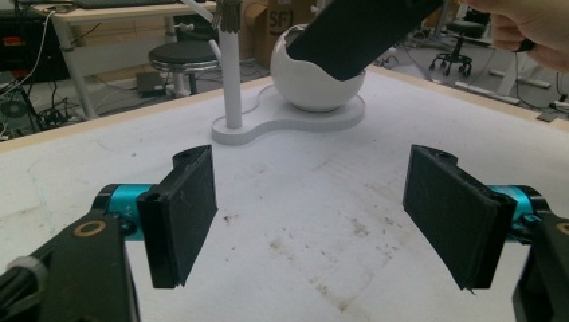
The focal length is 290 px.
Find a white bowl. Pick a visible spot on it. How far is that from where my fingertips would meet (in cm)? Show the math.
Where the fingertips would meet: at (309, 180), depth ≈ 11.4 cm
White bowl: at (316, 83), depth ≈ 37.0 cm
Forward = object depth - fingertip depth = 37.0 - 11.4 = 25.6 cm
Right of the fingertips ≈ 3.0 cm
Down from the fingertips ≈ -10.6 cm
Straight-line distance = sqrt(forward^2 + right^2 + down^2) = sqrt(25.6^2 + 3.0^2 + (-10.6)^2) = 27.9 cm
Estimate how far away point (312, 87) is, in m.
0.375
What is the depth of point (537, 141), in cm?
40.8
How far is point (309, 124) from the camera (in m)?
0.394
